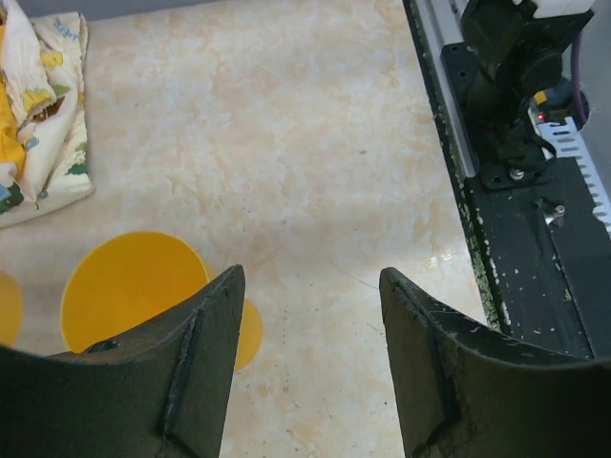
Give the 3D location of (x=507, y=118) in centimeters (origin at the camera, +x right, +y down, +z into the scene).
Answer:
(20.3, -11.4, 38.1)

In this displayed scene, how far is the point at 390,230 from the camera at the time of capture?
38.0 centimetres

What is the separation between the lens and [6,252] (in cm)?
40.9

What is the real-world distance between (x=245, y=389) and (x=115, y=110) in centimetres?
37.7

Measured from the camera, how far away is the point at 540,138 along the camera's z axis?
38.6 centimetres

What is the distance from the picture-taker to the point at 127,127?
0.46 meters

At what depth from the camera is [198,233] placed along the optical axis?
39.7cm

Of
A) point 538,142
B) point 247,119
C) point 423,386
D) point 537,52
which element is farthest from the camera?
point 247,119

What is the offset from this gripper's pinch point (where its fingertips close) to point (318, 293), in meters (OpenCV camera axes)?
(0.007, 0.043, 0.213)

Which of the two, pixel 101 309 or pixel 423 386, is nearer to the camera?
pixel 423 386

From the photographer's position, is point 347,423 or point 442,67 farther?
point 442,67

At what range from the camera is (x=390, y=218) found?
0.39 meters

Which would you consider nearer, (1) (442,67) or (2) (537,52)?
(2) (537,52)

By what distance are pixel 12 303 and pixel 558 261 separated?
1.479 feet

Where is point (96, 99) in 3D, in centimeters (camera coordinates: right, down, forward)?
(-27.8, -16.9, 48.1)

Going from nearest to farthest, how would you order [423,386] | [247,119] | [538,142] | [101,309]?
[423,386] < [101,309] < [538,142] < [247,119]

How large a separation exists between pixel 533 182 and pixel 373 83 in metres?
0.21

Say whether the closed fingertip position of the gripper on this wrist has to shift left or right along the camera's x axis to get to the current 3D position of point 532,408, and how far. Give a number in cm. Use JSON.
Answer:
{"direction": "right", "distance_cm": 3.0}

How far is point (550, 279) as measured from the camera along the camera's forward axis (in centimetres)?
34.4

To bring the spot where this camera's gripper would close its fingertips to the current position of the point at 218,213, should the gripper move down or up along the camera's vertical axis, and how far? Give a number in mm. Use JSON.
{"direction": "up", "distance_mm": 37}

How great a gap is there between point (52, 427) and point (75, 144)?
47.1 cm

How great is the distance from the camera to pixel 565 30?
28.2 cm

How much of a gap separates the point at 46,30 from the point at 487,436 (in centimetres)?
66.6

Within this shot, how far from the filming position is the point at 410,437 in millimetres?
105

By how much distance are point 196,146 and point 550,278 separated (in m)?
0.40

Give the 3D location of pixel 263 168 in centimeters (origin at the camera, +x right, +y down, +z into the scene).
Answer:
(-5.2, -6.9, 42.0)

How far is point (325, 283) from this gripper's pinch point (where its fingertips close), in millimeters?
219
